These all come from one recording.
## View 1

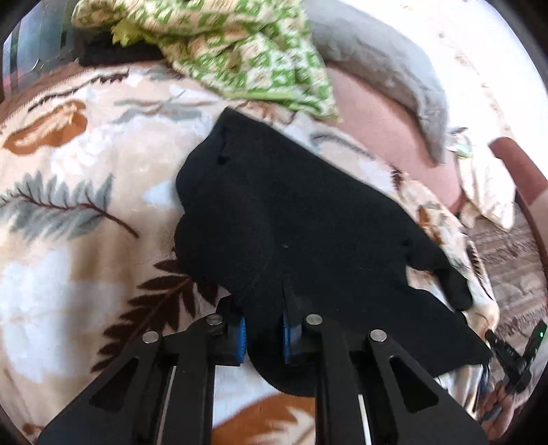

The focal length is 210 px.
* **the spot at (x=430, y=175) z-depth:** 49.0 cm.
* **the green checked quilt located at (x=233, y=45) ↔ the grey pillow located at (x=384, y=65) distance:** 33.8 cm.
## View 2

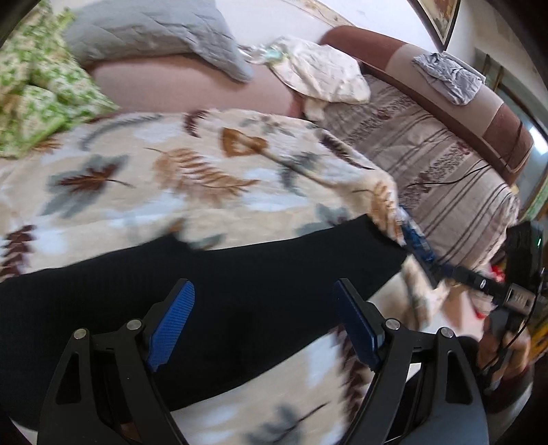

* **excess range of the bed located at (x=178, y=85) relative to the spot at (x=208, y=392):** 32.3 cm.
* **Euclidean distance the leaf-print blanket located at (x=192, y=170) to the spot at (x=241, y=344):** 25.8 cm.
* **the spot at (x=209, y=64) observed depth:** 44.3 cm.
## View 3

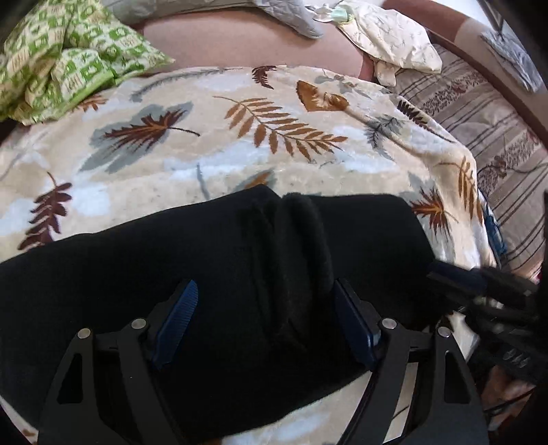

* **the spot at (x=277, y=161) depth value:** 20.8 cm.
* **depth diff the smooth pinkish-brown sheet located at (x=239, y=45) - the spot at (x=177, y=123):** 15.1 cm.
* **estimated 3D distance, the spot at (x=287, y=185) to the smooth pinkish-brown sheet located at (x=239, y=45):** 44.6 cm.
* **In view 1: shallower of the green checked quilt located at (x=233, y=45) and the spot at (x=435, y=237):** The green checked quilt located at (x=233, y=45).
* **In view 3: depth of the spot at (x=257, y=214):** 13.0 cm.
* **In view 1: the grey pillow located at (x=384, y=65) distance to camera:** 32.3 cm.
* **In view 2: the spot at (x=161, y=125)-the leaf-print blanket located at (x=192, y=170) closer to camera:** The leaf-print blanket located at (x=192, y=170).
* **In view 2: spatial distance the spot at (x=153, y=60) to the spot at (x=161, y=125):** 21.8 cm.
